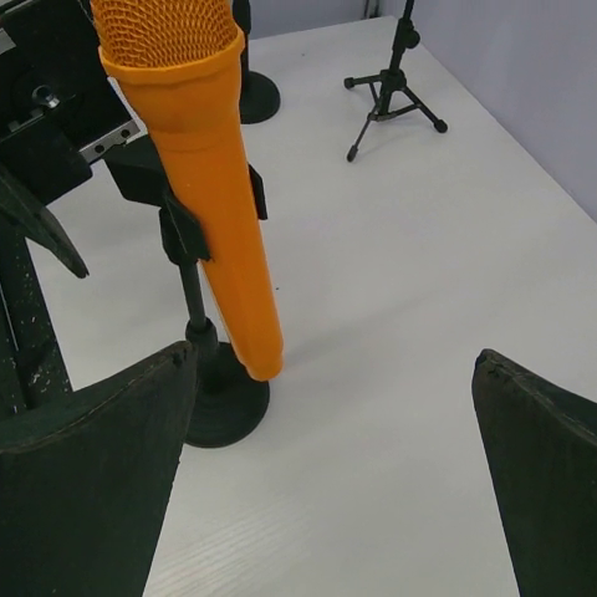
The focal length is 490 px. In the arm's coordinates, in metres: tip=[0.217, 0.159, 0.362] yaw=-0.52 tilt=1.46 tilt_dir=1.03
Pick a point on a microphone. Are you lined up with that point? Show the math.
Microphone: at (172, 52)
Spot straight below the gripper: (280, 526)
Gap right in the image ~ -0.059 m
Gap up in the image ~ 0.084 m
Image right, in the arm's axes = (cos(yaw), sin(yaw)) = (cos(-0.52), sin(-0.52)) = (0.868, -0.497)
Image up, in the arm's axes = (-sin(yaw), cos(yaw)) = (0.497, 0.868)
Move = gap right * image right + gap up * image up = -0.059 * (0.868, -0.497) + 0.084 * (0.497, 0.868) = (-0.009, 0.102) m
New position = tip + move = (0.217, 0.159) + (-0.009, 0.102) = (0.208, 0.261) m
Length of the move = sqrt((-0.009)**2 + 0.102**2) = 0.102 m
Lined up (within 0.02 m)? 0.102 >= 0.02, so no
